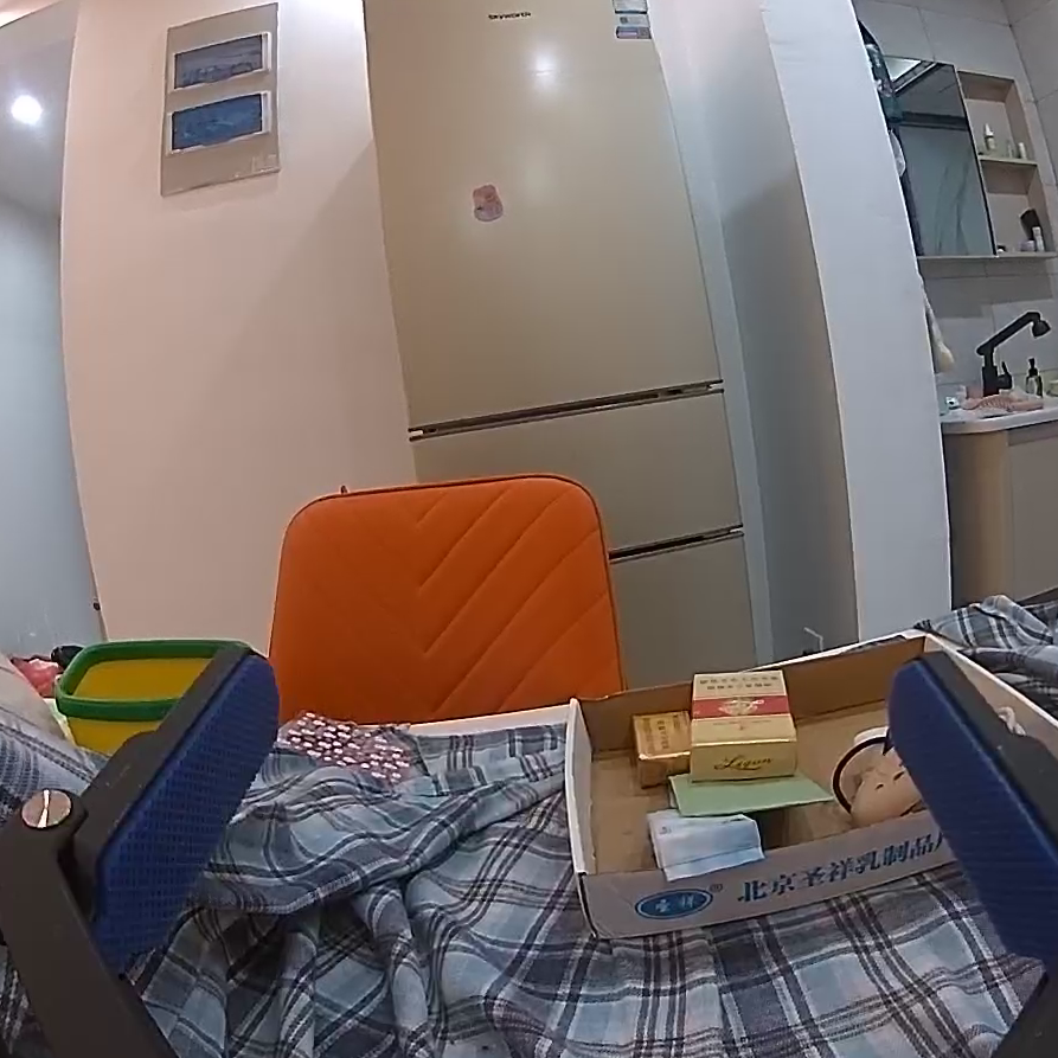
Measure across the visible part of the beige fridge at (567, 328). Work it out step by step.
Physical size: about 51.1 cm
Edge pixels: (400, 352), (708, 308)
Apparent size = sqrt((708 - 400)^2 + (352 - 308)^2) = 311 px
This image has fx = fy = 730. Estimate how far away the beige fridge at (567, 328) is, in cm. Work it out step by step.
Distance from the camera = focal length * physical size / apparent size = 730 * 51.1 / 311 = 119.9 cm
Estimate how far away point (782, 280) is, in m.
1.48
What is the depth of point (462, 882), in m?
0.32
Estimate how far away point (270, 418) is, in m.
1.58
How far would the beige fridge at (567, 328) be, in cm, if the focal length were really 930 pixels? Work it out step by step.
Distance from the camera = focal length * physical size / apparent size = 930 * 51.1 / 311 = 152.8 cm
